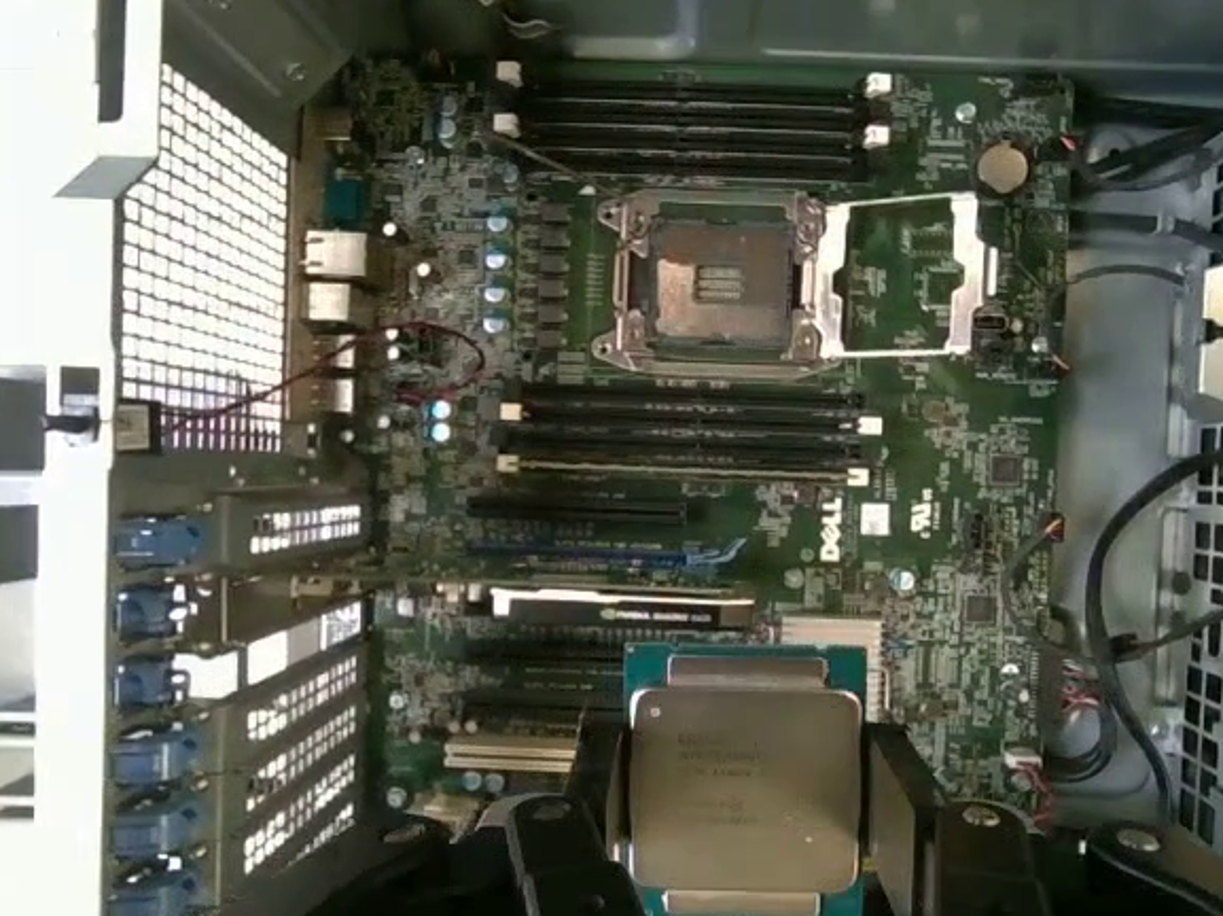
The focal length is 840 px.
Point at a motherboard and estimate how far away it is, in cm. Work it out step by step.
Position in the image: (717, 370)
Edges: (355, 439), (1054, 450)
Apparent size = √((1054 − 355)² + (450 − 439)²) = 699 px
Real size ≈ 29.3 cm
Depth = focal length × real size / apparent size = 840 × 29.3 / 699 = 35.2 cm
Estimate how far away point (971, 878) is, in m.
0.093
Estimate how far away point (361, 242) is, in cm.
31.9
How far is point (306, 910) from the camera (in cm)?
8.6
